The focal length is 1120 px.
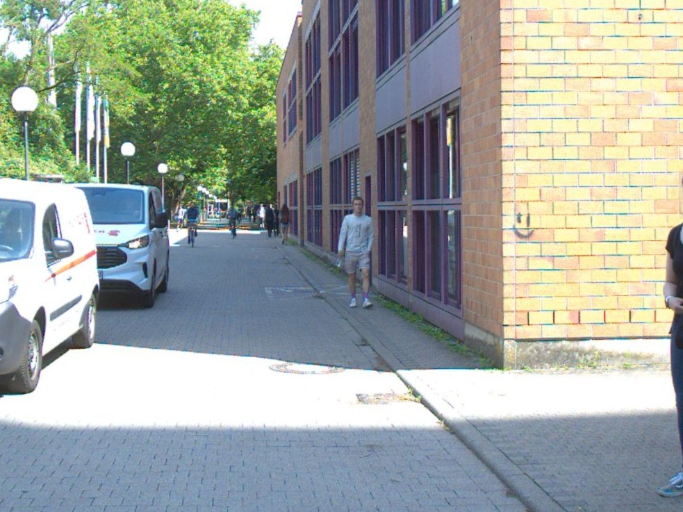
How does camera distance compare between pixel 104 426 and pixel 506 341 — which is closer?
pixel 104 426

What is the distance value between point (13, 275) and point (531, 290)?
4.80 meters

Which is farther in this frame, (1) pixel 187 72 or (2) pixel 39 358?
(1) pixel 187 72

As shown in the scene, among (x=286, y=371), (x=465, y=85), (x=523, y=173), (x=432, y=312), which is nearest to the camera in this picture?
(x=523, y=173)

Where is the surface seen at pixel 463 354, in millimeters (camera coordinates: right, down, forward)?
(1312, 1015, 12187)

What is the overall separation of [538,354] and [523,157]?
182 centimetres

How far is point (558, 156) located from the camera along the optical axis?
10808mm

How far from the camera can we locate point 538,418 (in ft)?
27.7

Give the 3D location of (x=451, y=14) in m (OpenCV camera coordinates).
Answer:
(1.41, -2.96, 14.40)

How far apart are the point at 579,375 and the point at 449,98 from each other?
413cm

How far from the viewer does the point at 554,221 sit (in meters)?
10.8

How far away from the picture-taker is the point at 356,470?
7.09 meters

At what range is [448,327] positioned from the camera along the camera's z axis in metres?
13.7

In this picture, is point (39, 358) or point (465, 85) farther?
point (465, 85)

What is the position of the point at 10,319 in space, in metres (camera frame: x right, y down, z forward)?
(-2.66, 0.48, 8.96)

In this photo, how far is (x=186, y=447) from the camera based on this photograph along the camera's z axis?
7574 millimetres

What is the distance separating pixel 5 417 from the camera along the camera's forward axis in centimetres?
852

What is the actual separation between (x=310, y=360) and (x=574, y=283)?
118 inches

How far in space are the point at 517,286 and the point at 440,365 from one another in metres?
1.27

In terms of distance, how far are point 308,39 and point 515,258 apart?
30054mm

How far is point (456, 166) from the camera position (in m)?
14.0

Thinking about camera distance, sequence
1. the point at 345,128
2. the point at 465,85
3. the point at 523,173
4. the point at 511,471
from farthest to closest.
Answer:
the point at 345,128
the point at 465,85
the point at 523,173
the point at 511,471

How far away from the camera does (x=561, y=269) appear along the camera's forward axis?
10854mm
